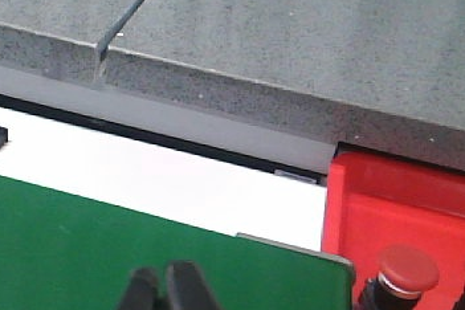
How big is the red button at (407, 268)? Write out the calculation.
Physical span ≈ 3.5 cm
Opposite edges: (380, 268), (436, 268)
Span in pixels = 436 - 380 = 56 px
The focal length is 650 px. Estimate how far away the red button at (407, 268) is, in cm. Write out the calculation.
Depth = focal length × physical span / span in pixels = 650 × 3.5 / 56 = 40.6 cm
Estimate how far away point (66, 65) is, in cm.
59.8
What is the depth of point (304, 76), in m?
0.575
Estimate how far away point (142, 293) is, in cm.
10.2
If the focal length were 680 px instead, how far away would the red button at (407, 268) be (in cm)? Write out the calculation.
Depth = focal length × physical span / span in pixels = 680 × 3.5 / 56 = 42.5 cm
